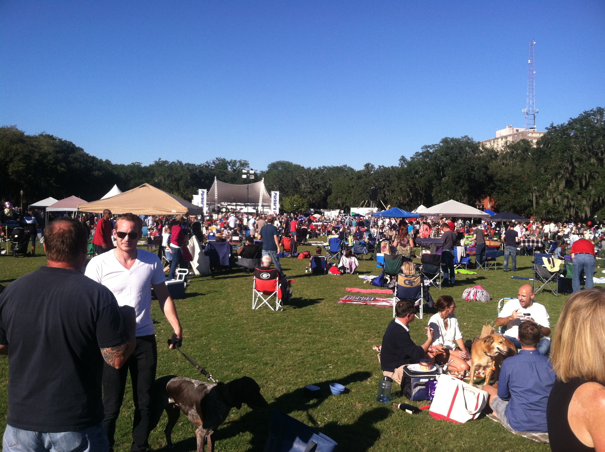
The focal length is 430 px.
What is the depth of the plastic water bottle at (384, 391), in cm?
466.0
